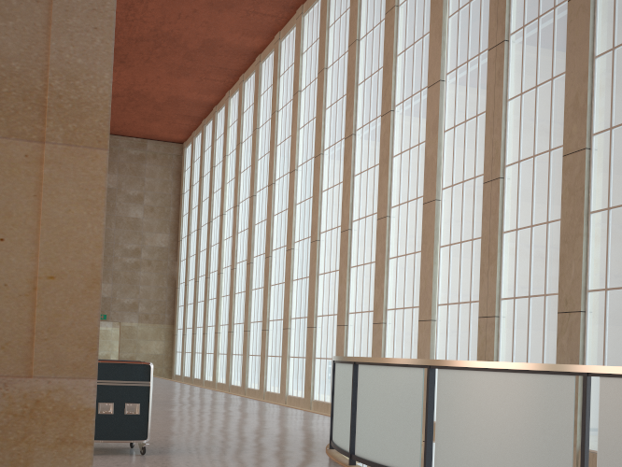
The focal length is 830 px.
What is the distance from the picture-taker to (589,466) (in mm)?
16663

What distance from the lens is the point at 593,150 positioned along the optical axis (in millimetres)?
17978

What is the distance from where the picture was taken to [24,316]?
7200mm

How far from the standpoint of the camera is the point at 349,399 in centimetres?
1338

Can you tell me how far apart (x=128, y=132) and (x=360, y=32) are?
3289 centimetres

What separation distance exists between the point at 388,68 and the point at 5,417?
23.1 meters

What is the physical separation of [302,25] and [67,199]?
31.8 m

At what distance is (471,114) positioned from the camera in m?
23.1

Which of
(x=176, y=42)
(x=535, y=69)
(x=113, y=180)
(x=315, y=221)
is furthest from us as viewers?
(x=113, y=180)

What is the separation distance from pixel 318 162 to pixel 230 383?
1604cm

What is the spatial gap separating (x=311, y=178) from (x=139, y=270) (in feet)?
95.9

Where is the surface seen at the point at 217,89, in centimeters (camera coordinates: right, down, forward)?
(-555, -845, 5024)

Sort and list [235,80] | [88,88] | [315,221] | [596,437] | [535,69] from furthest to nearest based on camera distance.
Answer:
1. [235,80]
2. [315,221]
3. [535,69]
4. [596,437]
5. [88,88]

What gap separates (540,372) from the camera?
943 centimetres

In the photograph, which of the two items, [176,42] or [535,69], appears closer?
[535,69]

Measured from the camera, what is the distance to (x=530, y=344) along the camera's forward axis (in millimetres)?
19293

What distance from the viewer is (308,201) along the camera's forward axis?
1391 inches

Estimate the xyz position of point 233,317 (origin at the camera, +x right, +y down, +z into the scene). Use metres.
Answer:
(-4.30, 4.60, 45.35)

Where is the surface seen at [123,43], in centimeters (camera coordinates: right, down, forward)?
(-956, -961, 4369)

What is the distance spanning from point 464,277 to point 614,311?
6.10m

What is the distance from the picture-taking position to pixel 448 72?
24.6m

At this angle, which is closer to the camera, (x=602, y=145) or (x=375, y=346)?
(x=602, y=145)

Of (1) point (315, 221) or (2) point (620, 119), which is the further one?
(1) point (315, 221)
